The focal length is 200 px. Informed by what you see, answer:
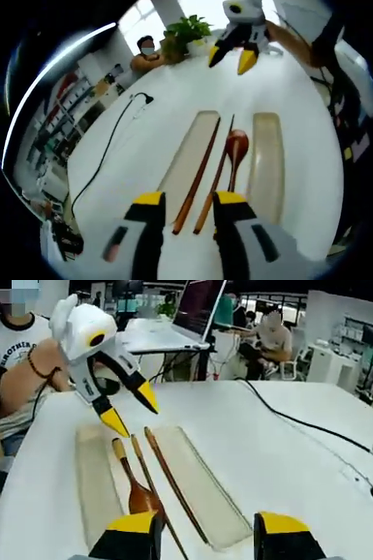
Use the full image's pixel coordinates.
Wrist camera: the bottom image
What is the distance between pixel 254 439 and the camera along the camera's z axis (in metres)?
0.370

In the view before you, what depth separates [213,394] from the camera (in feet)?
1.783

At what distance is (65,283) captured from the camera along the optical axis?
3026 mm

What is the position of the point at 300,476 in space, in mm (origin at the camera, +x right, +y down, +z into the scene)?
(183, 92, 285)

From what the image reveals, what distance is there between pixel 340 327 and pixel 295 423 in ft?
16.335

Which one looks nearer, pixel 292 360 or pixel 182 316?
pixel 182 316

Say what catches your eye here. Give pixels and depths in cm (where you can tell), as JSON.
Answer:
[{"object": "spoon", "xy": [137, 492], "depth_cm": 24.5}, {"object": "black cable", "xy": [319, 428]}, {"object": "long tray", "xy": [211, 495], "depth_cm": 25.3}]

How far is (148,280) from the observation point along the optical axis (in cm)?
391.7

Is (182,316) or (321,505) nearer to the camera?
(321,505)

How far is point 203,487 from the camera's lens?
0.866 feet

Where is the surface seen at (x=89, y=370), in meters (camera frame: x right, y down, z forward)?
(-0.140, -0.070, 0.264)

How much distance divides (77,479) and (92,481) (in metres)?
0.025

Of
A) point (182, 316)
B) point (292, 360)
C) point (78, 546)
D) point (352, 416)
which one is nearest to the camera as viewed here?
point (78, 546)

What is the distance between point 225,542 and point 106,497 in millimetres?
155

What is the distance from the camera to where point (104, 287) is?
12.068ft

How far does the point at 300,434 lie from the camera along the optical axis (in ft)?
1.293

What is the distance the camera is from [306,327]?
13.895ft

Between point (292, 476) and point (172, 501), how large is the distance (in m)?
0.191
